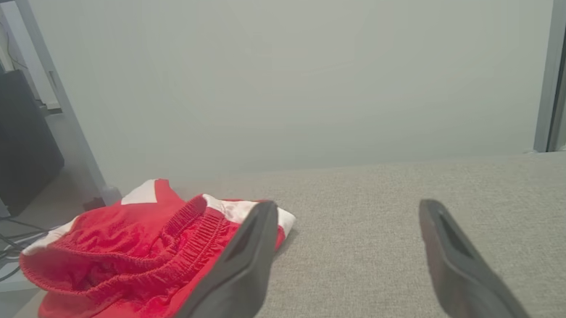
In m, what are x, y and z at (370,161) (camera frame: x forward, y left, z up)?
(0.760, -0.189, -0.008)

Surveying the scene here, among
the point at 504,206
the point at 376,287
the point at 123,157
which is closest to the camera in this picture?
the point at 376,287

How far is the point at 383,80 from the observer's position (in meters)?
0.685

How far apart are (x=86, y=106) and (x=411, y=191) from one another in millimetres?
738

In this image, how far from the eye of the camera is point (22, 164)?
164.3 centimetres

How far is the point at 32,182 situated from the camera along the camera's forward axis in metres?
1.710

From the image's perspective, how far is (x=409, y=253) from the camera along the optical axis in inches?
10.85

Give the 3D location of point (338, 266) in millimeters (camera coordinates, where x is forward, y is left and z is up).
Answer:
(284, -44, -87)

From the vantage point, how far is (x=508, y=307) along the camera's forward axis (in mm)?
62

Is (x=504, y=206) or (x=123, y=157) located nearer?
(x=504, y=206)

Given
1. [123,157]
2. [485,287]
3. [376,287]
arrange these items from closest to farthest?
[485,287]
[376,287]
[123,157]

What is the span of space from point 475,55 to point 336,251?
531mm

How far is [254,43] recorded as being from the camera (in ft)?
2.330

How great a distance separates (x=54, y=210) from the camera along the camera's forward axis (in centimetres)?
158.6

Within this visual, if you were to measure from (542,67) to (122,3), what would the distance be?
2.638 feet

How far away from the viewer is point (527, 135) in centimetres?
66.6

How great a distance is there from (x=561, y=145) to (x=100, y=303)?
32.44 inches

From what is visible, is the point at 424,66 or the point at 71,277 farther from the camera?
the point at 424,66

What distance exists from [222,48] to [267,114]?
15.1 centimetres

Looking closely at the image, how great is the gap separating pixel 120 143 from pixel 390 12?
2.102 feet

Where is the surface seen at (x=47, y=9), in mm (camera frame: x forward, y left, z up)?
(758, 443, 284)

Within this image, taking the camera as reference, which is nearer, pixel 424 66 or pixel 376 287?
pixel 376 287

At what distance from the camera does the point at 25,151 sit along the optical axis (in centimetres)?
169.4
